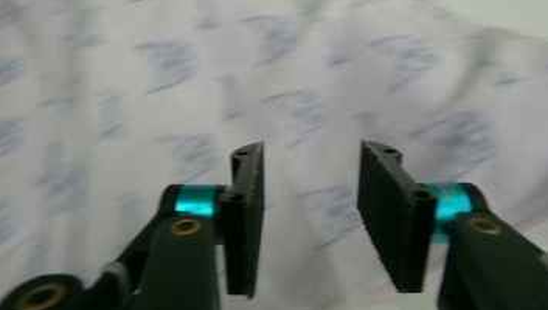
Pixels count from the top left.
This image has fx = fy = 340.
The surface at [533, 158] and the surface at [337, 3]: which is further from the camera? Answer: The surface at [337, 3].
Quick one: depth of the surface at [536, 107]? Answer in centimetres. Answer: 18.3 cm.
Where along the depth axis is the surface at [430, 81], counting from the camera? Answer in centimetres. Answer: 19.3 cm.
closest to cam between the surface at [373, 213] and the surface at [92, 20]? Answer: The surface at [373, 213].
